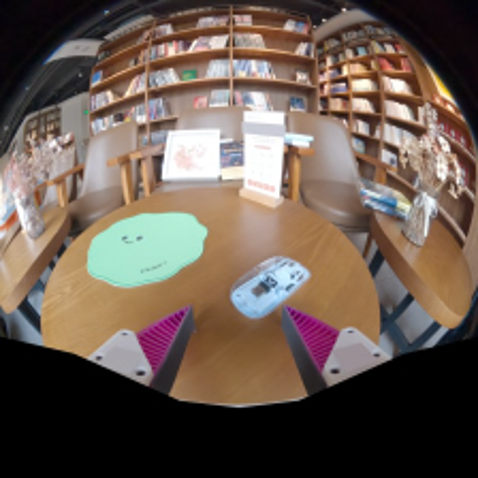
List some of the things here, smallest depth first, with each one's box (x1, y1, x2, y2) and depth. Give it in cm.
- green mouse pad: [87, 213, 207, 288]; 29.8 cm
- white sign with wooden base: [239, 111, 286, 207]; 35.9 cm
- brown leather chair: [49, 122, 139, 237]; 86.1 cm
- white framed picture: [162, 130, 220, 181]; 88.4 cm
- dark book: [220, 141, 243, 179]; 89.0 cm
- brown leather chair: [154, 107, 250, 194]; 91.5 cm
- brown leather chair: [288, 111, 371, 233]; 97.8 cm
- dark book: [290, 96, 305, 111]; 153.8 cm

